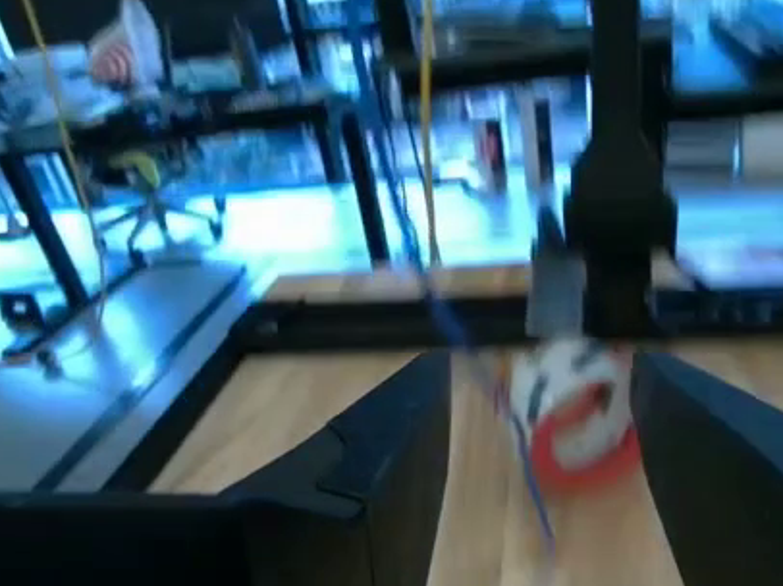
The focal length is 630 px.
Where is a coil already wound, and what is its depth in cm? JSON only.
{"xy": [571, 376], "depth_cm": 38.1}
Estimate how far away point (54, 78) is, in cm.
217.2
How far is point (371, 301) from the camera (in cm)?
63.9
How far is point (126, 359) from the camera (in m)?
2.261
